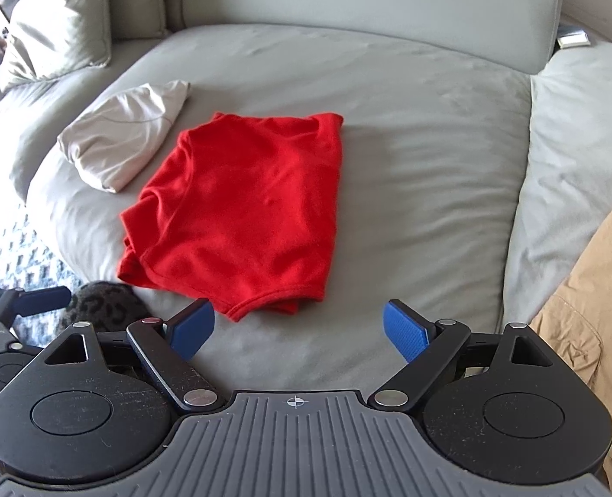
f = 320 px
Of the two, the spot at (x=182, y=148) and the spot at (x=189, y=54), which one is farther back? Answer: The spot at (x=189, y=54).
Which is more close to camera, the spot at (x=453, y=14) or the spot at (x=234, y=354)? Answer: The spot at (x=234, y=354).
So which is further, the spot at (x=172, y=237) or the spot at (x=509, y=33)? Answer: The spot at (x=509, y=33).
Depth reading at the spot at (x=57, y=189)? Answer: 42.2 cm.
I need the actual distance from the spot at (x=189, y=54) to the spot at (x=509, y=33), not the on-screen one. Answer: 61.8 cm.
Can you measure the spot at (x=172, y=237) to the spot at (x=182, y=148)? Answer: 11.3 cm.
